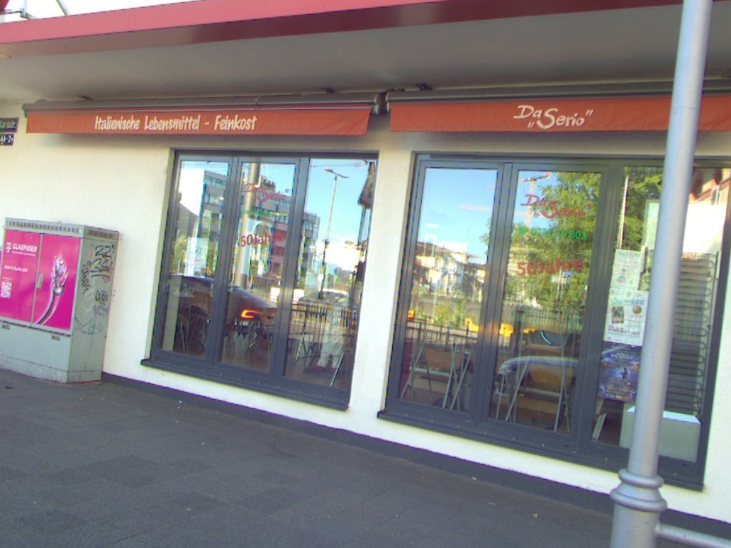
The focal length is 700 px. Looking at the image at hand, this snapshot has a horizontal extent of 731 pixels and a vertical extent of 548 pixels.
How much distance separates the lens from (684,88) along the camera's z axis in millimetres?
2043

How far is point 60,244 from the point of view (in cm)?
786

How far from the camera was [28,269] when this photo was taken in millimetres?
8087

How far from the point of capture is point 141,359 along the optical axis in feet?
25.8

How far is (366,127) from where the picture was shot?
6.29 meters

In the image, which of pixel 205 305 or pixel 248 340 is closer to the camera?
pixel 205 305

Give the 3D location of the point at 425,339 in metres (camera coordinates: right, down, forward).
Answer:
(0.60, 0.65, 7.13)

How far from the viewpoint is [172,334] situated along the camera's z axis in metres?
8.11

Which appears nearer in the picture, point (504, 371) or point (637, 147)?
point (637, 147)

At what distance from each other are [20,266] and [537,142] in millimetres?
6016

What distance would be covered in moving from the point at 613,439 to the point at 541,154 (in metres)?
2.61

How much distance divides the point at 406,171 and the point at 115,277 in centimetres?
380

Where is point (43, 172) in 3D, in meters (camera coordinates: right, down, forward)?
(-4.12, -1.25, 8.89)

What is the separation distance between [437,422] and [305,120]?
294cm

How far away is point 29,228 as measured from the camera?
8121mm

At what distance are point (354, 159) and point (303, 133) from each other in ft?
1.82

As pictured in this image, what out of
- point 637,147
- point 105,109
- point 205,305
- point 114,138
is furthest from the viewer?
point 205,305

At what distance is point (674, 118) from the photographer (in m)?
2.02

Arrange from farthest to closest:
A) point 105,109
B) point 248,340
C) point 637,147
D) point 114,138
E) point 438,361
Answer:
point 248,340
point 114,138
point 105,109
point 438,361
point 637,147

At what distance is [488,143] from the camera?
241 inches

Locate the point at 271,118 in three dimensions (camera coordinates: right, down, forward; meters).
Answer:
(-0.91, -1.44, 6.77)

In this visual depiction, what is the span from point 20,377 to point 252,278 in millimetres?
5947
